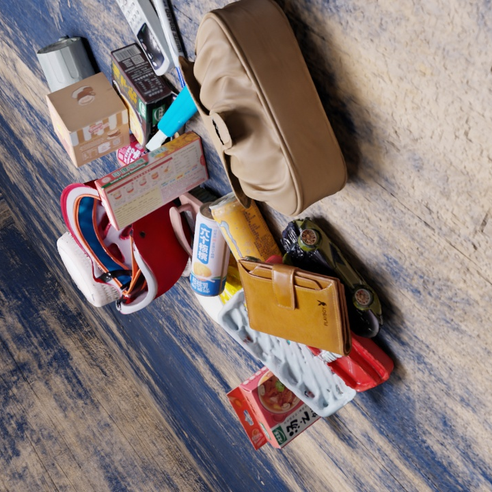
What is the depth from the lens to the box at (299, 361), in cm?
78.9
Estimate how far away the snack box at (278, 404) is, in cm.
97.3
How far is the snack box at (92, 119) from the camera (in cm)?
93.0
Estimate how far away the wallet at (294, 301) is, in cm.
71.0
